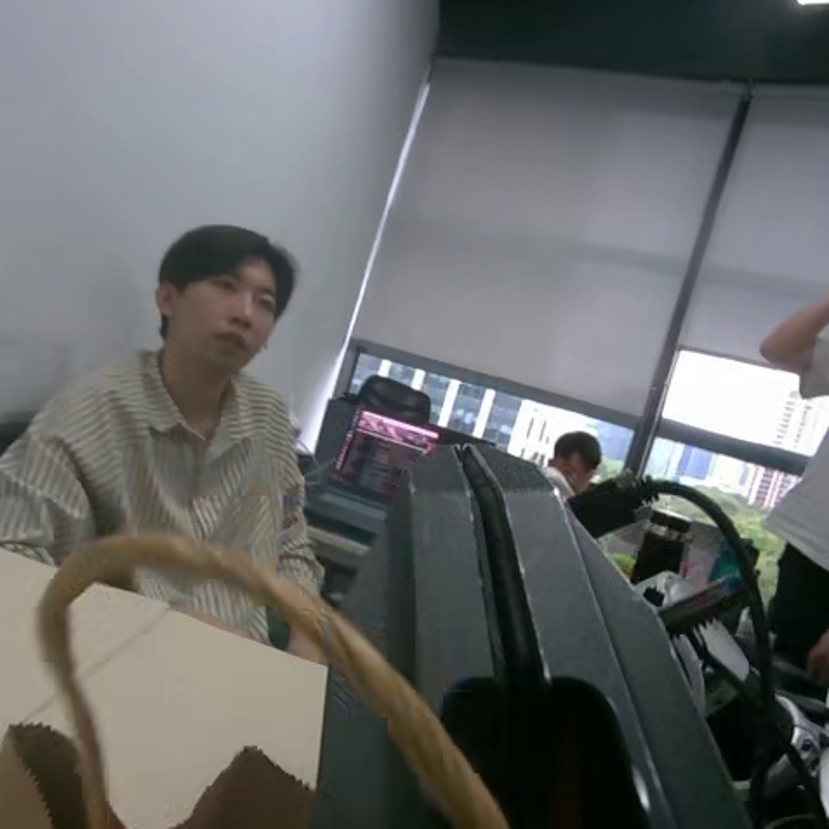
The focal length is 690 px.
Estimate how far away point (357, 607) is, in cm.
7.5
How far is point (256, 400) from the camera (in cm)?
112.7
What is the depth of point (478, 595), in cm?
6.6
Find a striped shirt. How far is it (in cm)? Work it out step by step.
Location: (106, 463)
Edge pixels: (10, 449), (300, 478)
Size in the image = √((300 − 10)² + (478 − 449)²) = 291 px
Actual size ≈ 45.2 cm
Depth = focal length × actual size / size in the image = 690 × 45.2 / 291 = 107.2 cm
